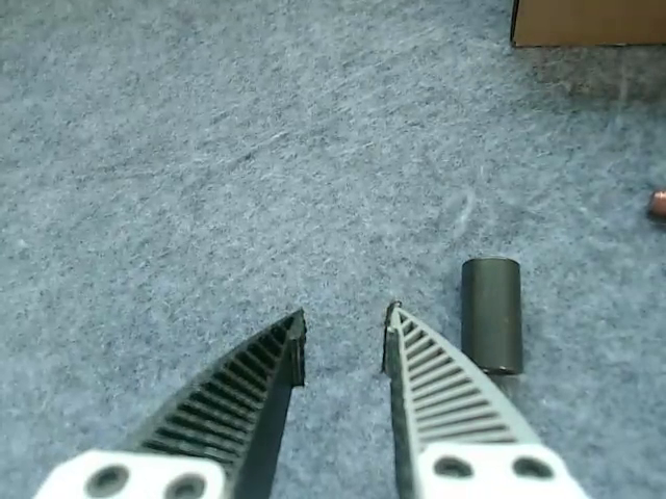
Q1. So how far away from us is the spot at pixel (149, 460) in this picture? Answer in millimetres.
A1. I'd estimate 75 mm.

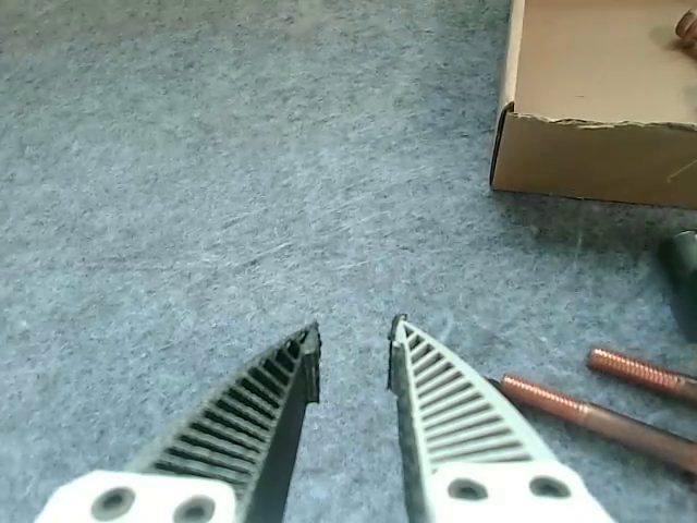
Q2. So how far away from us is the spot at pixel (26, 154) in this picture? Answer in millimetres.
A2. I'd estimate 290 mm.

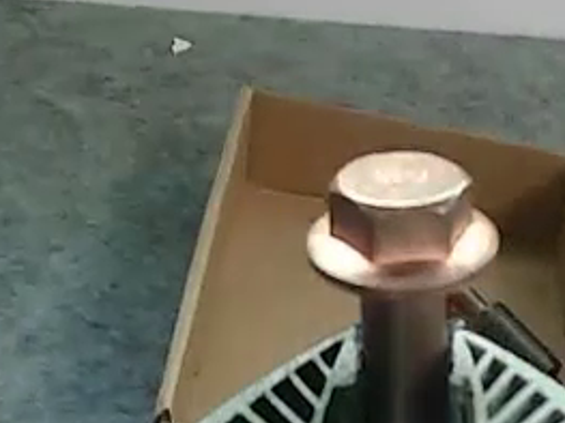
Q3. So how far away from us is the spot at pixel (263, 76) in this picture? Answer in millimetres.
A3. I'd estimate 476 mm.

